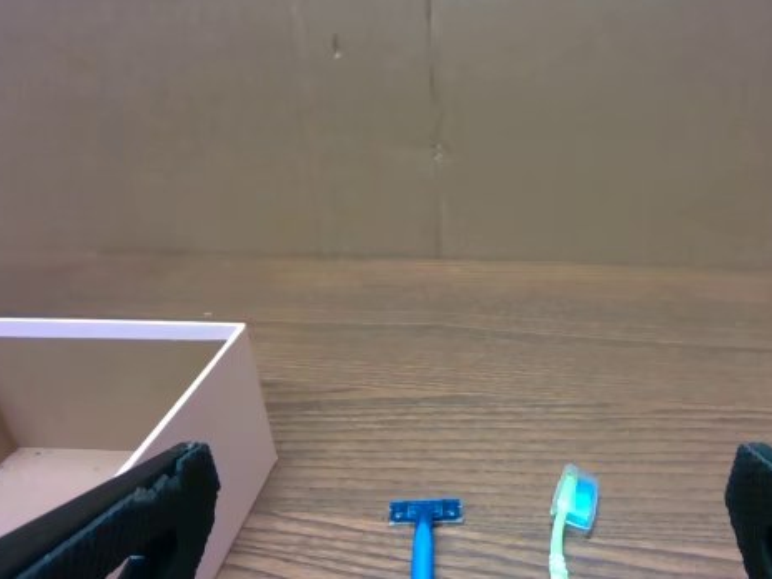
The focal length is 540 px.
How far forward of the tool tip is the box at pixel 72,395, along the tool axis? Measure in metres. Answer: 0.208 metres or so.
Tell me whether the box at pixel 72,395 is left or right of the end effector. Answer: Left for the box at pixel 72,395.
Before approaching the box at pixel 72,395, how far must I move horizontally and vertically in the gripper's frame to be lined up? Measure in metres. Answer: Move 0.254 metres to the left and 0.141 metres down.
